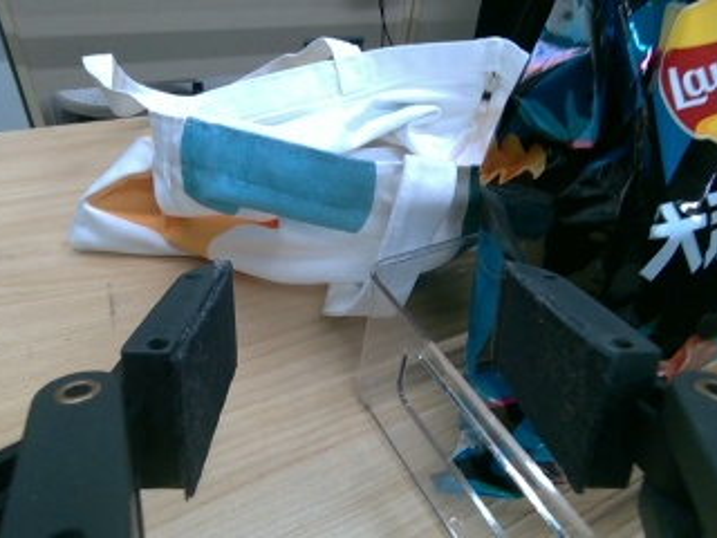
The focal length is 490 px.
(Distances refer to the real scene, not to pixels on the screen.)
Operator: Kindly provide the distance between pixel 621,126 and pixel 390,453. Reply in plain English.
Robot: 158 mm
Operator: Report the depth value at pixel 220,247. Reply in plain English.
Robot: Its depth is about 268 mm.
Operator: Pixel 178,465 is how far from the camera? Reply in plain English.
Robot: 71 mm, roughly.
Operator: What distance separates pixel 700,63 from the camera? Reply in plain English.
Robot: It's roughly 154 mm from the lens.
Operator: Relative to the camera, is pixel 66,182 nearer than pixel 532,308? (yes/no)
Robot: No.
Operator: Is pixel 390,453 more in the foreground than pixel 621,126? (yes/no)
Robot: No.
